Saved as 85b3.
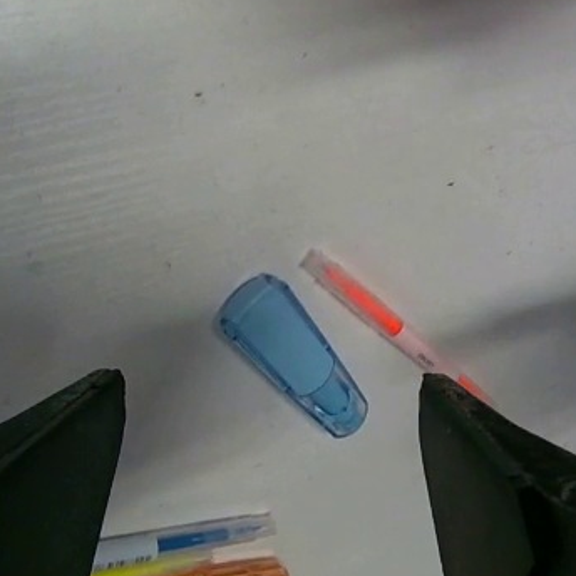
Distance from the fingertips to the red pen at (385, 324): 4.9 inches.
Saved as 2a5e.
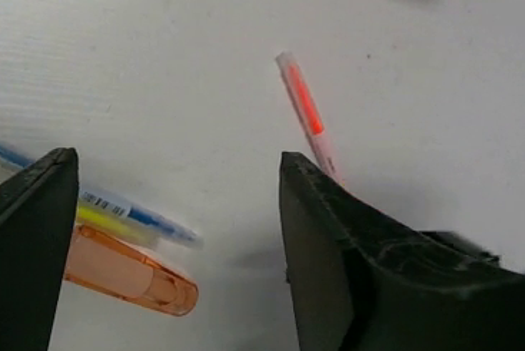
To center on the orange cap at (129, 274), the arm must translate left.
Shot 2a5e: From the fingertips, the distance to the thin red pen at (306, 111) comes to 7.8 inches.
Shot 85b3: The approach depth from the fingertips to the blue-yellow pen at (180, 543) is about 0.4 inches.
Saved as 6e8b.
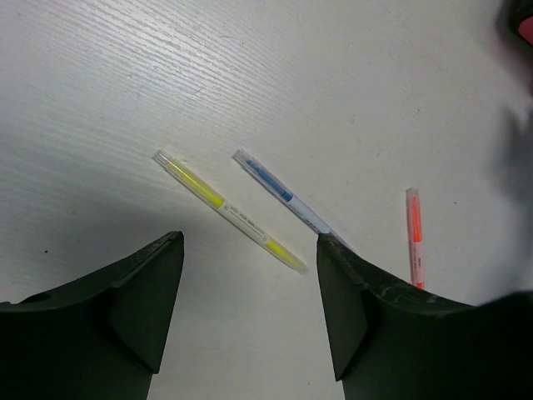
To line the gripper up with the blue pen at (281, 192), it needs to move 0.8 inches right.
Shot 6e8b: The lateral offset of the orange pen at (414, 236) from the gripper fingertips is 6.1 inches right.
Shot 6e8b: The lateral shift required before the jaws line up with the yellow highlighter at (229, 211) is 0.7 inches left.
